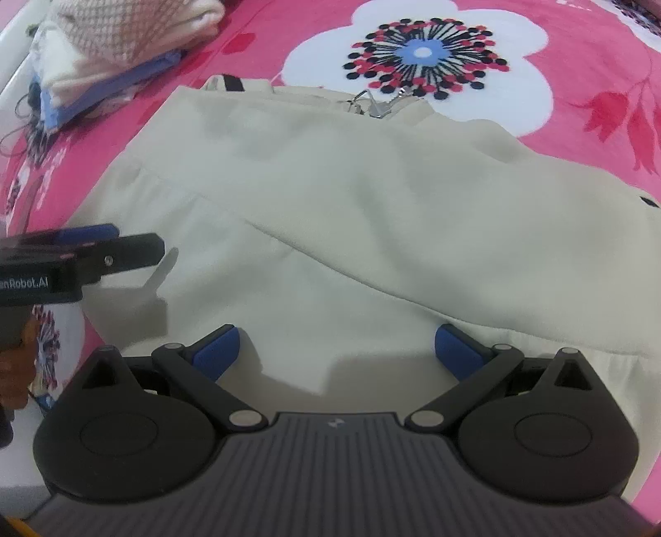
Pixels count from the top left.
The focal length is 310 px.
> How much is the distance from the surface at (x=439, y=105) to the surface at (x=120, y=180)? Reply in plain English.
Straight-line distance, the surface at (x=439, y=105) to the surface at (x=120, y=180): 28.2 centimetres.
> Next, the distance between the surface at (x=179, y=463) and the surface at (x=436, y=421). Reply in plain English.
Measured point to point, the surface at (x=179, y=463) and the surface at (x=436, y=421) are 5.1 centimetres apart.
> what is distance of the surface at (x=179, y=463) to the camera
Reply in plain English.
Along the camera's viewing axis, the surface at (x=179, y=463) is 4.2 centimetres out.
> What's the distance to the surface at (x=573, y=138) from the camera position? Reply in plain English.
Seen from the camera, the surface at (x=573, y=138) lies at a depth of 14.3 centimetres.
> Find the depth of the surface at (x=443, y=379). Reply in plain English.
The distance from the camera to the surface at (x=443, y=379) is 12.0 centimetres.
